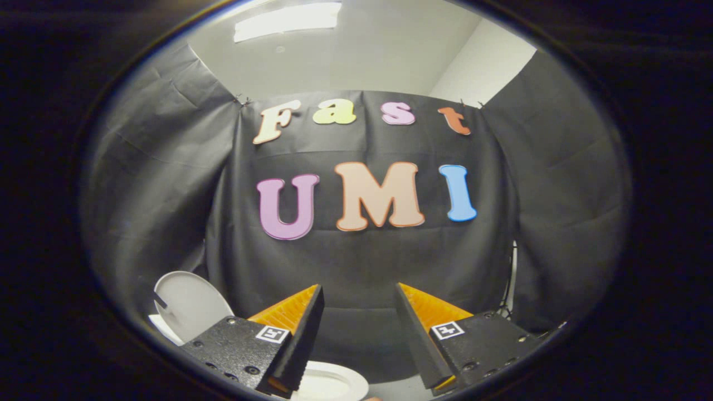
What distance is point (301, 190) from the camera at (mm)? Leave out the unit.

735

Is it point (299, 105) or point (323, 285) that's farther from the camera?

point (299, 105)

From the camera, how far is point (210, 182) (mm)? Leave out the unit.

672

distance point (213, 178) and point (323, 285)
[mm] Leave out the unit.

821

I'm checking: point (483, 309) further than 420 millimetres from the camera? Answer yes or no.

yes

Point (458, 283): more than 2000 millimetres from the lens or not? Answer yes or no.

no

